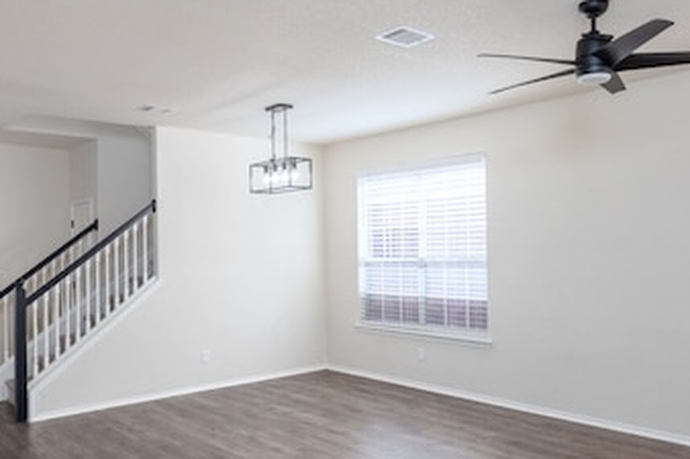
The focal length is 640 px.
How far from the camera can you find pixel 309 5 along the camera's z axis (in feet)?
10.4

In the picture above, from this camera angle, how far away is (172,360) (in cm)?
621

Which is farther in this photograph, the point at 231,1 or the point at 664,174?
the point at 664,174

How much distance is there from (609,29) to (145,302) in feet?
15.1

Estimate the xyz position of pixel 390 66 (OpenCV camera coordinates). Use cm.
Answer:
(31, -107, 423)

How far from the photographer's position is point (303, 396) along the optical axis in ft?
19.8

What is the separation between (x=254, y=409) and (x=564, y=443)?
2.63 meters

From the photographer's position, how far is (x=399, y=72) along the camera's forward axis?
172 inches

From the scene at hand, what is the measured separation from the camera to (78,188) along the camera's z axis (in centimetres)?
755

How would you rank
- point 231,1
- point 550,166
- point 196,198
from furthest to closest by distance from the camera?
point 196,198 → point 550,166 → point 231,1

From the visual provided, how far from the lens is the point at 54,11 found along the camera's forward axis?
10.6 feet

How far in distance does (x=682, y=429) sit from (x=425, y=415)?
6.39ft

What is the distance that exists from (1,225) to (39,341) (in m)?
1.59

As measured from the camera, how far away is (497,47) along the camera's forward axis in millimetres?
3847

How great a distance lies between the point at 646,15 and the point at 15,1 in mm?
3124

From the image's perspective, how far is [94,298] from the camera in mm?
6211

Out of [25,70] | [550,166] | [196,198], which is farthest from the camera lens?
[196,198]

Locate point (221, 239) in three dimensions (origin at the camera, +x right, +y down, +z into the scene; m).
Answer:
(-1.27, 0.11, 6.63)

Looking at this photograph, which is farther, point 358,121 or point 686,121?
point 358,121

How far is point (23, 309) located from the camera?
5517mm

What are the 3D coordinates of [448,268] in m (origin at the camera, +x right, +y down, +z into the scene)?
(1.00, 0.38, 6.13)

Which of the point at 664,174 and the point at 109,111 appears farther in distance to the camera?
the point at 109,111

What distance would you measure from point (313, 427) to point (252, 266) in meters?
2.27
